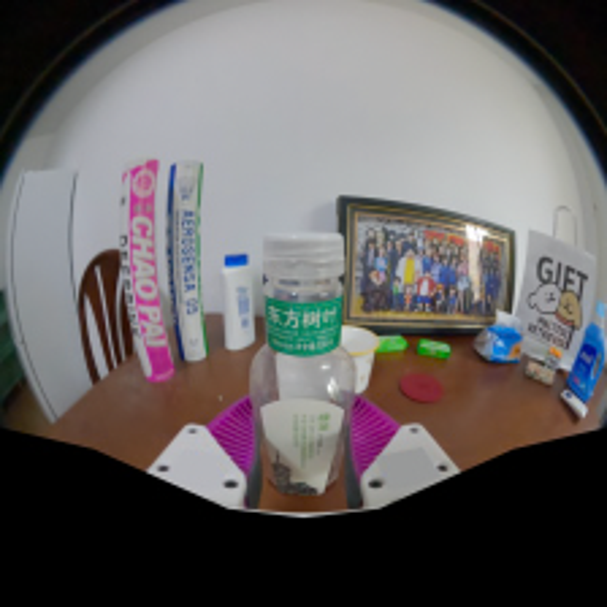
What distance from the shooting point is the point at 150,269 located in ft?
1.026

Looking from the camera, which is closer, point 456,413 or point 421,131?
point 456,413

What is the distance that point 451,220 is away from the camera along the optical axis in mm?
530

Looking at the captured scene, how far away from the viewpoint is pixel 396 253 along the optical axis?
56.6 centimetres

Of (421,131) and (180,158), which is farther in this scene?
(180,158)

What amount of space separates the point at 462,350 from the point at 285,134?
2.458 ft

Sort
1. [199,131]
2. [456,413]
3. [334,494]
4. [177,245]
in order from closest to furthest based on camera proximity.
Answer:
1. [334,494]
2. [456,413]
3. [177,245]
4. [199,131]

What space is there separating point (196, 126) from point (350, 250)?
25.04 inches

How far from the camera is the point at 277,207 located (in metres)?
0.608

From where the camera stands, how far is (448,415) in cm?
29.2

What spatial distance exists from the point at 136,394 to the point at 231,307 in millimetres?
259

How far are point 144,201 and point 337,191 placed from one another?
477mm

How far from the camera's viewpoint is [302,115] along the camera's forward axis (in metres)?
0.519

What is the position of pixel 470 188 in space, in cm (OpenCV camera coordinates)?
(51.8, -35.7, 53.5)

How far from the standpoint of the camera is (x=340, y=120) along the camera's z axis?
0.518 metres

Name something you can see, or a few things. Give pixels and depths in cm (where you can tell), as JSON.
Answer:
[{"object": "cup", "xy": [361, 356], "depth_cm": 33.3}, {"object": "bottle", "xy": [302, 367]}]

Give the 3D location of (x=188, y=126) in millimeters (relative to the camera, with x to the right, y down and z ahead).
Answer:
(-381, -575, 531)

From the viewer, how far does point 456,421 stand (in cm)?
27.6
